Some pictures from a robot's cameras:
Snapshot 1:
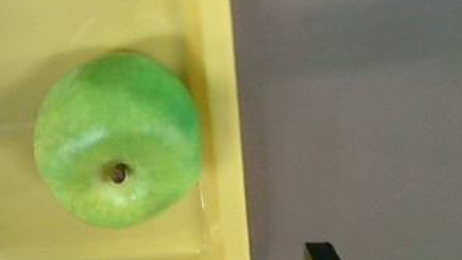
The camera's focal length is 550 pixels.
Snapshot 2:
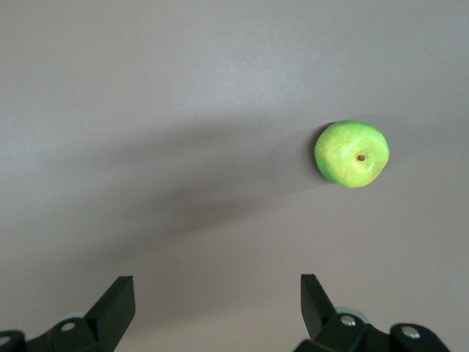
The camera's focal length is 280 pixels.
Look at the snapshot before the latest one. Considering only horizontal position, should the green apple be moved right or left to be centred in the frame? Right
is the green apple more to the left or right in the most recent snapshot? Right
